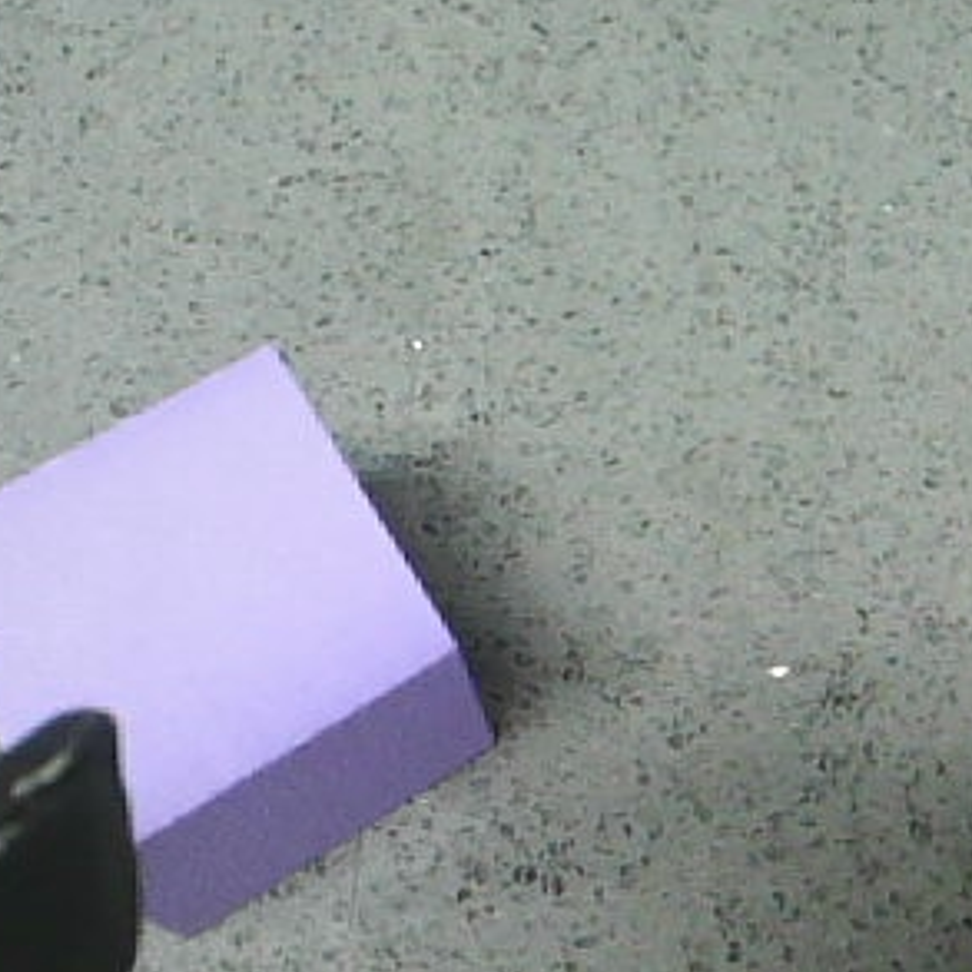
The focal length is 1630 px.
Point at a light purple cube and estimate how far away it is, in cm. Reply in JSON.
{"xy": [197, 578], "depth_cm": 24.3}
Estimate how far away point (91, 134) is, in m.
0.35
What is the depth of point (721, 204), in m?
0.34
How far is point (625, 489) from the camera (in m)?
0.31
